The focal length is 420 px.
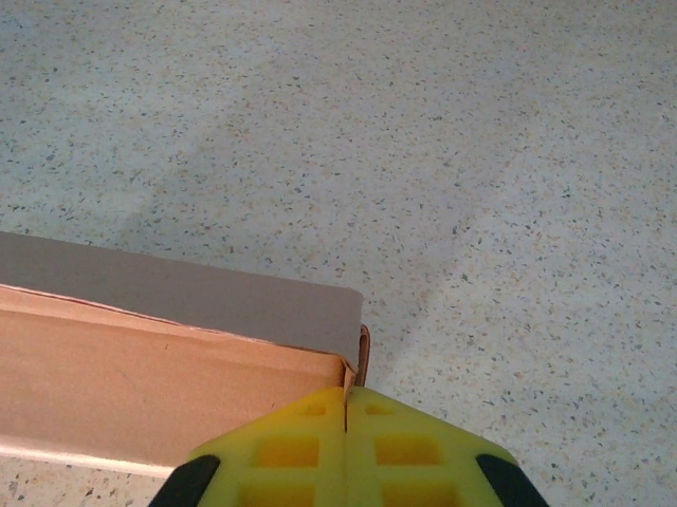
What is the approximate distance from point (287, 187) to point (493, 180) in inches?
5.34

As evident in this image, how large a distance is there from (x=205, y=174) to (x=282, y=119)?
6.8 cm

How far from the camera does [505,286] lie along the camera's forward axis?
0.234 m

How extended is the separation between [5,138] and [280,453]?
294 mm

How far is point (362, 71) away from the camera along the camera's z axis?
318mm

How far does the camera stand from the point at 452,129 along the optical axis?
29.5 centimetres

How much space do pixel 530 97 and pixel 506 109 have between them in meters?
0.027

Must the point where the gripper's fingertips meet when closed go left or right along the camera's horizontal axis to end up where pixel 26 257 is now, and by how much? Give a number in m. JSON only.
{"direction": "left", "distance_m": 0.080}

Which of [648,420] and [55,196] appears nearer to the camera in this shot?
[648,420]

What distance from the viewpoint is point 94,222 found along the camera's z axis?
0.766 ft

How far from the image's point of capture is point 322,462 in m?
0.063

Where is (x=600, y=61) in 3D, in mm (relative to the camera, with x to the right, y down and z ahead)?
(223, -168, 351)

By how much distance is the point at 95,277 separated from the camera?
3.93 inches

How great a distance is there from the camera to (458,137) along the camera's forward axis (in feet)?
0.955

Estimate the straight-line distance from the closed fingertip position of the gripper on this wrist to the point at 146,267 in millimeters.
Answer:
61

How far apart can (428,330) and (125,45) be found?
11.96 inches

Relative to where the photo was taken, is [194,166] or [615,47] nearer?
[194,166]

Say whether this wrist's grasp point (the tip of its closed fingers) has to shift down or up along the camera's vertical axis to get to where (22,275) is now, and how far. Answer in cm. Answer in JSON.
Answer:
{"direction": "up", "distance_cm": 3.0}

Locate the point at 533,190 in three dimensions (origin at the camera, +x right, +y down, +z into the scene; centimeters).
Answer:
(12.8, -4.4, 27.2)

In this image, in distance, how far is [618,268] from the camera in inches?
9.72

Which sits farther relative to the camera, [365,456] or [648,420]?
[648,420]

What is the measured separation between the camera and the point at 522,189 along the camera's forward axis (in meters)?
0.272

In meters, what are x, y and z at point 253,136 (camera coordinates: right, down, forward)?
(-0.058, -0.081, 0.275)

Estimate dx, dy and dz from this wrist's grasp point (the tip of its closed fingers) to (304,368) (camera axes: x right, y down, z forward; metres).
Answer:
(-0.010, -0.008, 0.007)

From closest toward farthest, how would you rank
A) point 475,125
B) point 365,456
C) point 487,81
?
point 365,456 → point 475,125 → point 487,81

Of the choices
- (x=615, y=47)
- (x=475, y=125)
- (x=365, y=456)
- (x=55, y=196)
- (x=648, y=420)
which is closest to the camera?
(x=365, y=456)

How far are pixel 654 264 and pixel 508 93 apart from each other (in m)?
0.162
